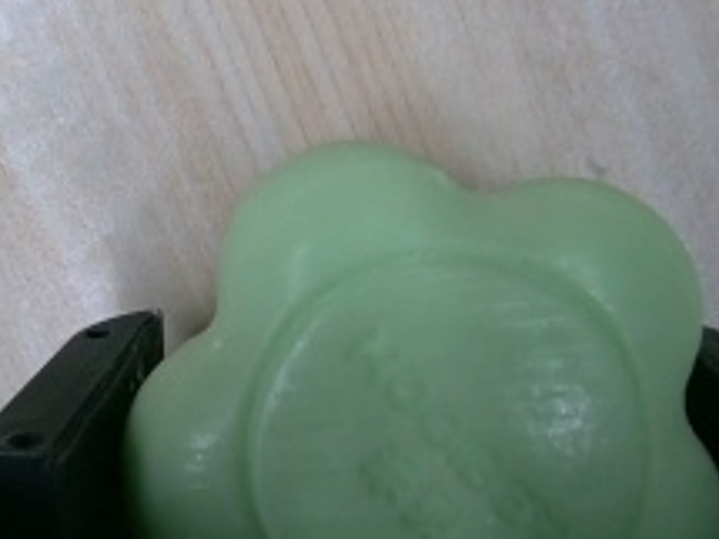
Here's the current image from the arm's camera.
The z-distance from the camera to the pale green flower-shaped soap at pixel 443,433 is 64 millimeters.
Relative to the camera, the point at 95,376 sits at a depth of 73 millimeters.
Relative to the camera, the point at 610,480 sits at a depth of 65 millimeters.
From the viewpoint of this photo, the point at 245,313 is 68 millimeters away.
